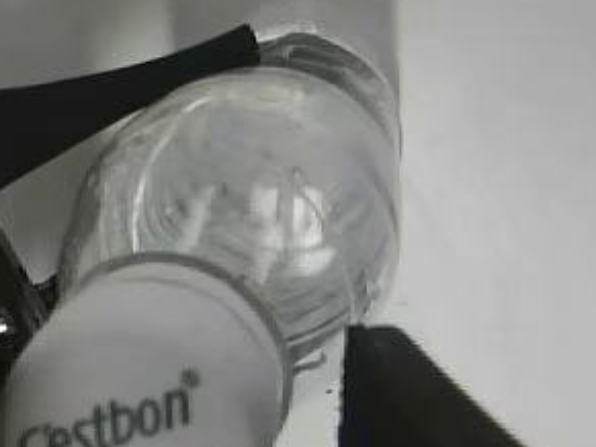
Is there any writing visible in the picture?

Yes, there is dark lettering printed on the bottle's cap.

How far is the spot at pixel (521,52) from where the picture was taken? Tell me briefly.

I'd say 26.4 centimeters.

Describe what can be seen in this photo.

A clear bottle with a pale cap is seen from close up, with dark printed lettering on the top of the cap. Black gripper fingers reach in on either side of the bottle. The background is plain and pale.

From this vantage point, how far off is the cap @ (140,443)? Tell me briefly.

11.7 centimeters from the camera.

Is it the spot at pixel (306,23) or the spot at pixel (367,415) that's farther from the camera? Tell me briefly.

The more distant is the spot at pixel (306,23).

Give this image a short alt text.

Close-up of a capped clear bottle between black gripper fingers

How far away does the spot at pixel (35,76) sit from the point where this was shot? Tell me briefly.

28.2 centimeters.

